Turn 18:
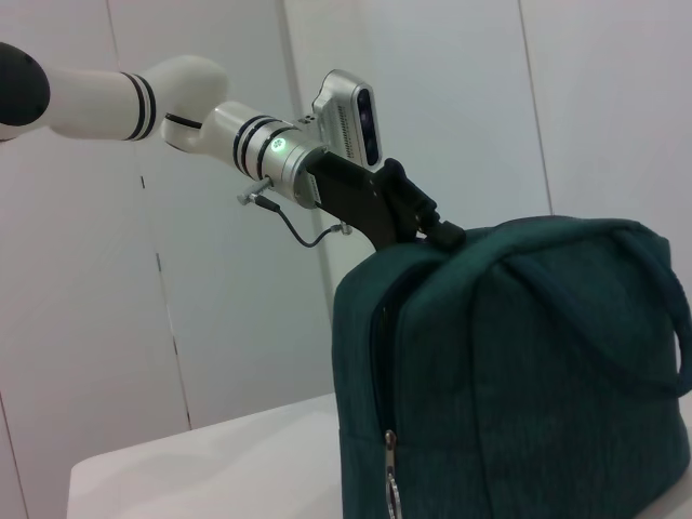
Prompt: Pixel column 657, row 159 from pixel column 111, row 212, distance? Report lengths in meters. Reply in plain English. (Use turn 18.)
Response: Straight line: 1.100 m.

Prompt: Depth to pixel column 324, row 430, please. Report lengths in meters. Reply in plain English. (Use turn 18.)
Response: Pixel column 324, row 430 sits about 0.705 m away.

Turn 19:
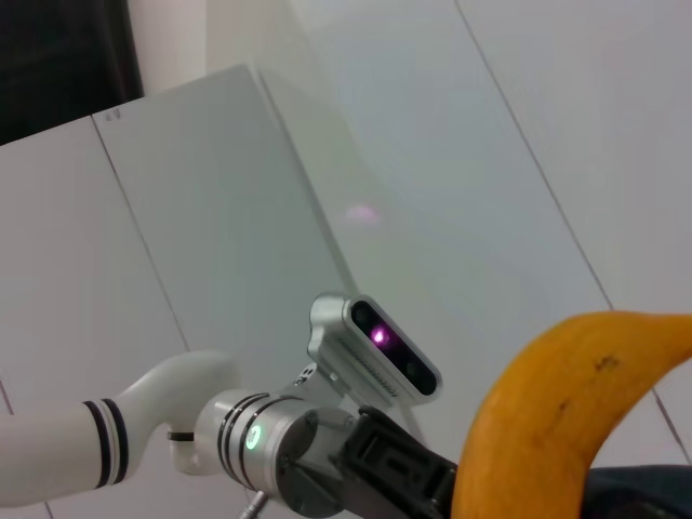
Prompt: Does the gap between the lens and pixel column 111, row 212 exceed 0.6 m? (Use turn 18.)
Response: Yes.

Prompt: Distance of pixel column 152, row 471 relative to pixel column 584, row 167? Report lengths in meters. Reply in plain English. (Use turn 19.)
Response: Just about 1.055 m.

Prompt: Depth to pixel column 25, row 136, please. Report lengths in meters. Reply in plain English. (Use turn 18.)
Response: Approximately 1.346 m.

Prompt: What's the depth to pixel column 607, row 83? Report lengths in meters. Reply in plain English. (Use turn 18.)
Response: That's 0.651 m.

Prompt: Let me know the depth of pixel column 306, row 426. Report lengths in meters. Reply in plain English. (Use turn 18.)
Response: Maybe 0.728 m.

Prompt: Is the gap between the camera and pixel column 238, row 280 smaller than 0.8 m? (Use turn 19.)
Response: No.

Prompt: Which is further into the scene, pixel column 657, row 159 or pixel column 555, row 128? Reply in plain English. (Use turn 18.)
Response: Probably pixel column 555, row 128.

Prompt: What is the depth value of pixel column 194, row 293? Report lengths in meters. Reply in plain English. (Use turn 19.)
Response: 1.358 m.

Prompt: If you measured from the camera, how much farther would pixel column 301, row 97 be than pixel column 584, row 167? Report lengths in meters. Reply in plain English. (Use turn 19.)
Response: Close to 0.586 m.

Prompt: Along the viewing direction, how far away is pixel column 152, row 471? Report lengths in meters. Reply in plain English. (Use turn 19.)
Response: Depth: 1.282 m.

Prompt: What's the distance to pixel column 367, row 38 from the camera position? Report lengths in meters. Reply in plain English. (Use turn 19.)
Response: I'd say 0.823 m.

